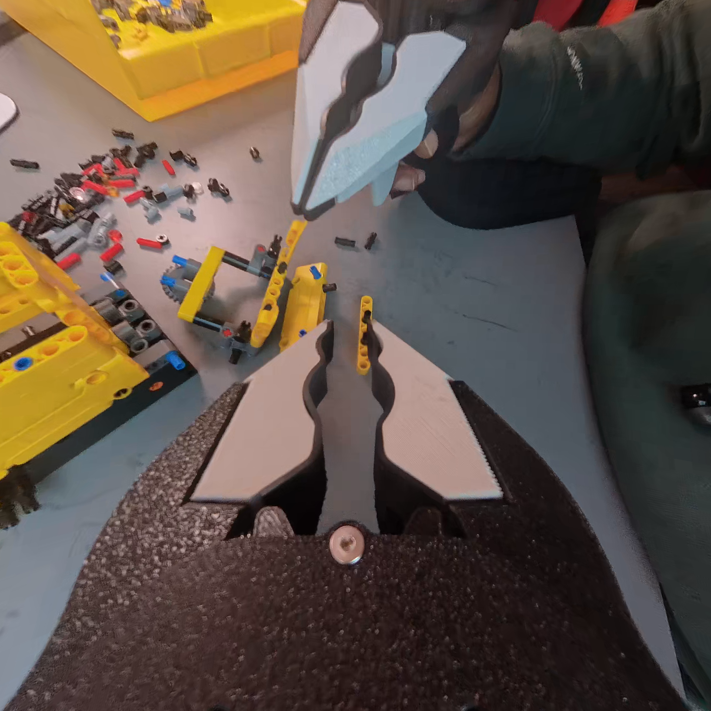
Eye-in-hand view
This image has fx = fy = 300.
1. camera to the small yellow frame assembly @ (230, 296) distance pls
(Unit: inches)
8.0 inches
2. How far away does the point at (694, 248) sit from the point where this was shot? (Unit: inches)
6.8 inches
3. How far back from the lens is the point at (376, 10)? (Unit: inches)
5.5 inches
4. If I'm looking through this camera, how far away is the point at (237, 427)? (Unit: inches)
3.1 inches
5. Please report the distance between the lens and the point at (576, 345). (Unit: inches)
8.5 inches
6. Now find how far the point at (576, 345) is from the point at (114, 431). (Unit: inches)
11.7 inches
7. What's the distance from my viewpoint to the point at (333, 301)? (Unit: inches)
8.3 inches
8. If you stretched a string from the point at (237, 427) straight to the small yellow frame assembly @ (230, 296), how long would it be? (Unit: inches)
5.7 inches
